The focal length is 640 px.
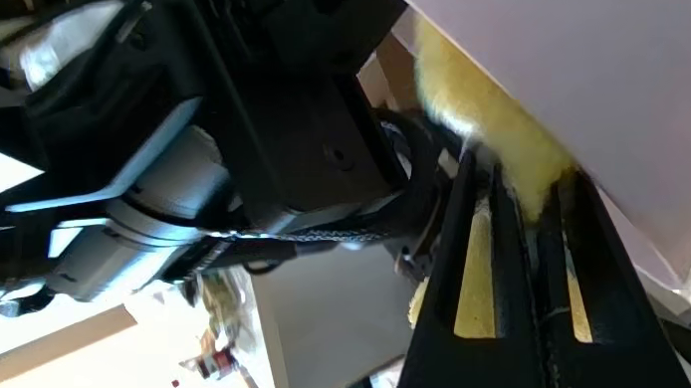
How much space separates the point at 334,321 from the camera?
2.121 metres

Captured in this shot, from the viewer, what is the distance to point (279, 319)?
2070 millimetres

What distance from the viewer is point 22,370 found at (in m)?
3.647

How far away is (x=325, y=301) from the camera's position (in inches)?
85.26

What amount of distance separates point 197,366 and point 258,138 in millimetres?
1755

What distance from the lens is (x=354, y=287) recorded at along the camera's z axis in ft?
7.325

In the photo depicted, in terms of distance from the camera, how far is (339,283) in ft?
7.311

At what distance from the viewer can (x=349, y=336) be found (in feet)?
6.859

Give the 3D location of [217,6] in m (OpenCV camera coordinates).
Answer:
(-0.032, -0.048, 0.172)

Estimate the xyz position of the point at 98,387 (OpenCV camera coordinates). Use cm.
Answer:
(-126.4, 100.9, 364.7)

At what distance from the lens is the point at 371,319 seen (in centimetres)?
215.4

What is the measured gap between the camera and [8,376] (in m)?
3.619

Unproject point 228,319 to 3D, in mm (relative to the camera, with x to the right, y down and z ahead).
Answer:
(-292, 325, 1748)
